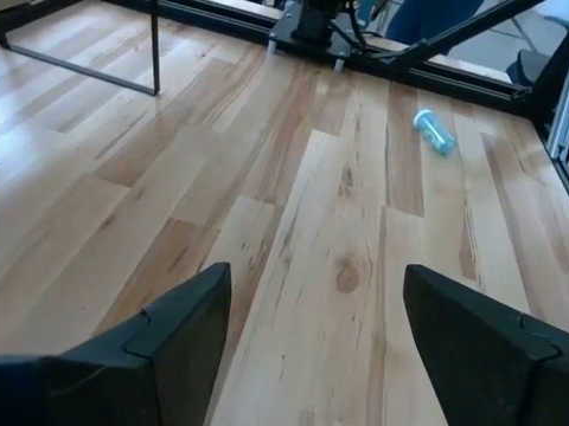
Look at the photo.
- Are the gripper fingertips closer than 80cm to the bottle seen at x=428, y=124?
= yes
